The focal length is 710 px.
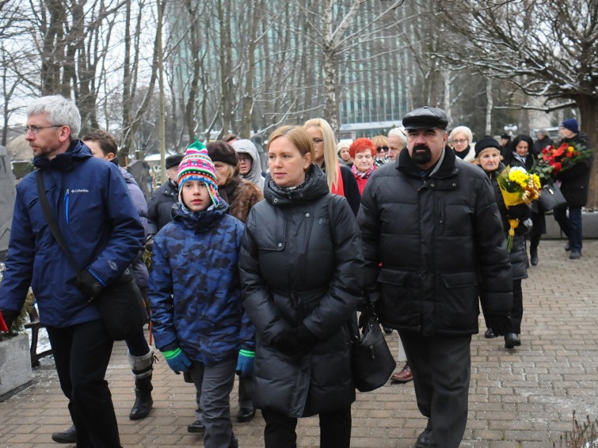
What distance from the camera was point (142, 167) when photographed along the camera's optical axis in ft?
62.3

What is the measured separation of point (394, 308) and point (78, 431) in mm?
2132

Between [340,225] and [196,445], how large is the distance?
210cm

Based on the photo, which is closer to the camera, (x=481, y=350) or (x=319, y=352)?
(x=319, y=352)

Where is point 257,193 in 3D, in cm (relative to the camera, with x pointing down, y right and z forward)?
(-23, -31, 541)

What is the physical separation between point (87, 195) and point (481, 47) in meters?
11.6

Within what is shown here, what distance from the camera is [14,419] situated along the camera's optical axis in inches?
220

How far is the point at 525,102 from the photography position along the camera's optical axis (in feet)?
107

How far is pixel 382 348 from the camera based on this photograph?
12.5 ft

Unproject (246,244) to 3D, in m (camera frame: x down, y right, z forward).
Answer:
(0.11, -0.28, 3.81)

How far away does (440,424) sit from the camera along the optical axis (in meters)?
4.04

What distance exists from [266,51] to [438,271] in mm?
27240

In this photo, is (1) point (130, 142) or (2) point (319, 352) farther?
(1) point (130, 142)

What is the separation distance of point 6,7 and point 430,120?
33.3ft

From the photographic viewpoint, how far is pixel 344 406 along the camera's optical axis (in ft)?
12.1

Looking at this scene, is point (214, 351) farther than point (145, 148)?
No

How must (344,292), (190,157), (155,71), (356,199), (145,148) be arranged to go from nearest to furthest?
(344,292) → (190,157) → (356,199) → (155,71) → (145,148)

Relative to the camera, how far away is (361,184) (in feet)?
23.8

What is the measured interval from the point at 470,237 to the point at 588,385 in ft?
7.74

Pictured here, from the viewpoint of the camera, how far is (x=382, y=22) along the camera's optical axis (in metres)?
29.8

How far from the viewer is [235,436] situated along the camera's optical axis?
191 inches

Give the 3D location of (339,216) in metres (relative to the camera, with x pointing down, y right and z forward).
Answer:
(-0.04, 0.21, 3.68)

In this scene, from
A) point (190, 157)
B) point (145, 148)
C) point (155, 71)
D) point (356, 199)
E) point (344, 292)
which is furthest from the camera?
point (145, 148)
